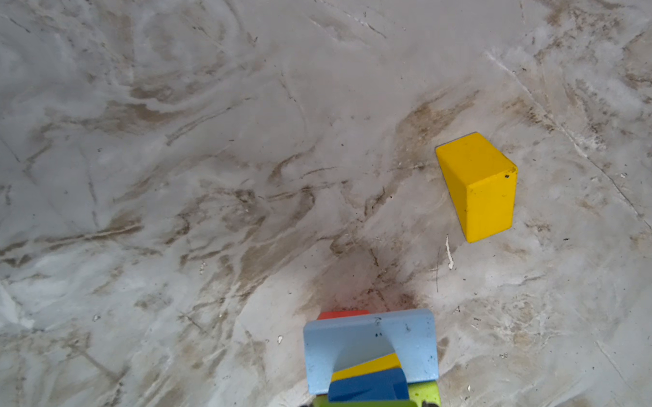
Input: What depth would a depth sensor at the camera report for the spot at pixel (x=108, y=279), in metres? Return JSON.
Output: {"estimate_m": 0.203}
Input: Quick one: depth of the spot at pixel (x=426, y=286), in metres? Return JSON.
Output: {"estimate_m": 0.186}
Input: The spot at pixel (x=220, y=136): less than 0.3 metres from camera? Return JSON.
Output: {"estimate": true}
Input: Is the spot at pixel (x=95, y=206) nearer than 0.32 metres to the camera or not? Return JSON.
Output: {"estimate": true}
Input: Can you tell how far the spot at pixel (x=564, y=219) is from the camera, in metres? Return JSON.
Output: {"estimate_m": 0.182}
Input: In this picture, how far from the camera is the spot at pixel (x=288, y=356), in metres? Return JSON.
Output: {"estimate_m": 0.188}
